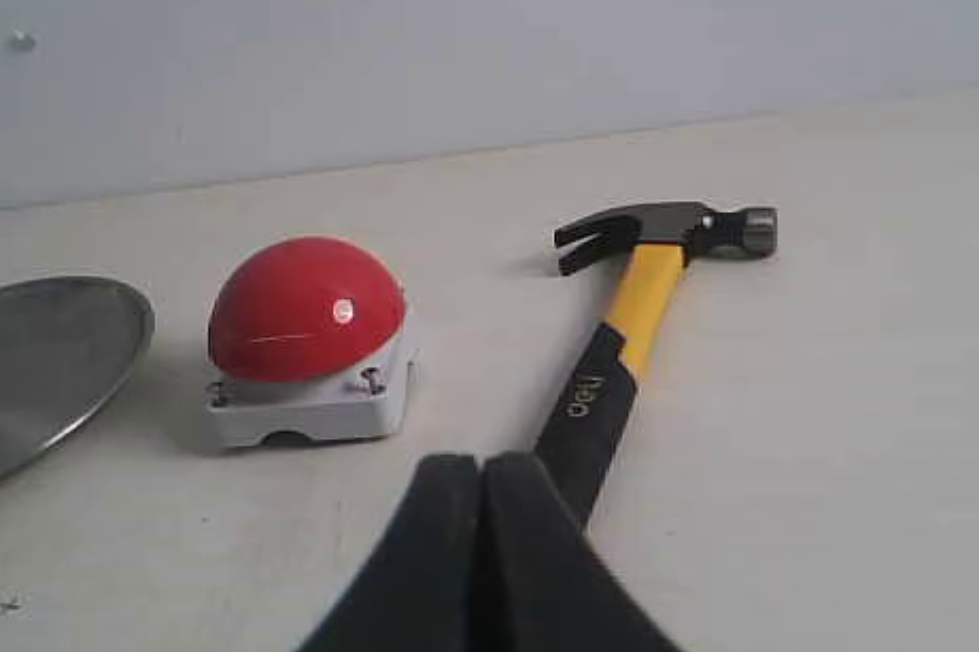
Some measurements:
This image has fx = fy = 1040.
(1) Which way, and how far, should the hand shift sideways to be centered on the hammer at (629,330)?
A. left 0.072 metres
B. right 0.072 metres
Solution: B
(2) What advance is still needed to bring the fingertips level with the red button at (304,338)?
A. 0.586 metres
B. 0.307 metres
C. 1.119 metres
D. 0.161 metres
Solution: B
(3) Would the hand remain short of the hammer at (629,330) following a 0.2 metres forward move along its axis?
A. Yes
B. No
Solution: A
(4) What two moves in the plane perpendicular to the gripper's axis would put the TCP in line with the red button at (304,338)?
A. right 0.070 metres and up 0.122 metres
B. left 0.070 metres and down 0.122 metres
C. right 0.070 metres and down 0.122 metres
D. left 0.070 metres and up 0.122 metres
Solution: B
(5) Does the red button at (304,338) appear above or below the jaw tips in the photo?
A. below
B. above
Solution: B
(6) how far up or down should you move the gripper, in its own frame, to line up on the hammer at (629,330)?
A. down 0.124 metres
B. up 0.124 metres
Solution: A
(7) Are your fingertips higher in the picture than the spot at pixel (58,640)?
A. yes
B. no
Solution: A
